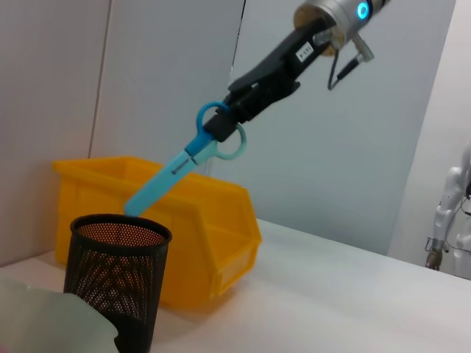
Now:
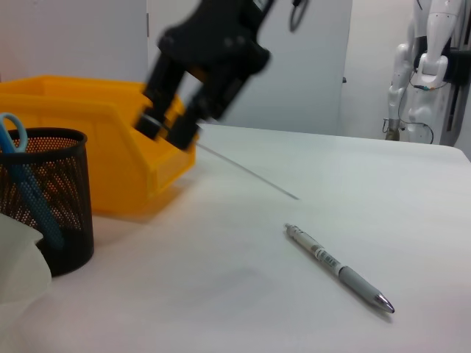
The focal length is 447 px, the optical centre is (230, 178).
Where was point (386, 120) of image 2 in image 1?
[430, 238]
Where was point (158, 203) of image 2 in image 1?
[213, 302]
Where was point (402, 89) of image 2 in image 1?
[450, 211]
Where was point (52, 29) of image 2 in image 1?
[143, 115]
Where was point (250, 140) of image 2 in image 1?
[303, 245]
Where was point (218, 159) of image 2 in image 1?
[272, 262]
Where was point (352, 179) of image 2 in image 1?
[408, 313]
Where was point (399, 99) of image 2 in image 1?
[448, 221]
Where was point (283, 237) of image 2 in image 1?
out of view
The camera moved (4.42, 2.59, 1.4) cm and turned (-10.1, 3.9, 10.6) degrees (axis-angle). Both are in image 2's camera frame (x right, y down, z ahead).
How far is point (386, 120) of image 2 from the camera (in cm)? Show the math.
In image 1: (430, 238)
Lens distortion: small
Without the rotation = (430, 238) rotated by (10.1, -3.9, -10.6) degrees = (395, 125)
Parallax in x = 395 - 386 = 9 px, too small to triangulate
Depth ≈ 239.0 cm
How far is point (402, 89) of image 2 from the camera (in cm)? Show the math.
In image 1: (450, 211)
Lens distortion: small
Without the rotation = (450, 211) rotated by (10.1, -3.9, -10.6) degrees = (411, 95)
Parallax in x = 411 - 402 = 9 px, too small to triangulate
Depth ≈ 220.3 cm
